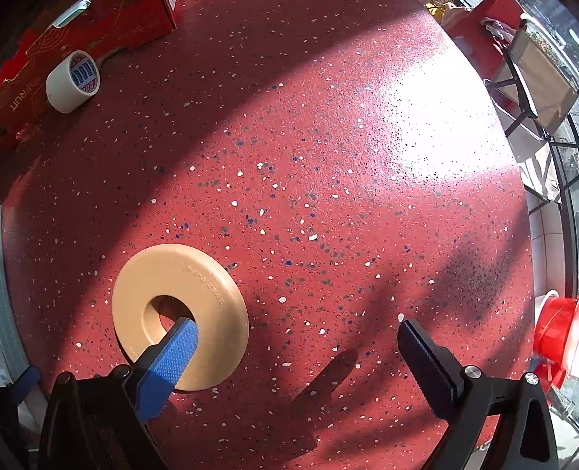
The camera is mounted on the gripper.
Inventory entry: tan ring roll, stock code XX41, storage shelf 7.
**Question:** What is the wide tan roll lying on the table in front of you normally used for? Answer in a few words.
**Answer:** Sticking or masking things

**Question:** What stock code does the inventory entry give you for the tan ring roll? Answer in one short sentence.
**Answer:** The stock code is XX41.

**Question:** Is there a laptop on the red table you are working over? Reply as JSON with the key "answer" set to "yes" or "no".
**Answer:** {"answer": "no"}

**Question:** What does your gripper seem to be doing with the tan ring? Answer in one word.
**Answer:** Grasping

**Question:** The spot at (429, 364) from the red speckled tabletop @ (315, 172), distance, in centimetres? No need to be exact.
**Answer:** about 11cm

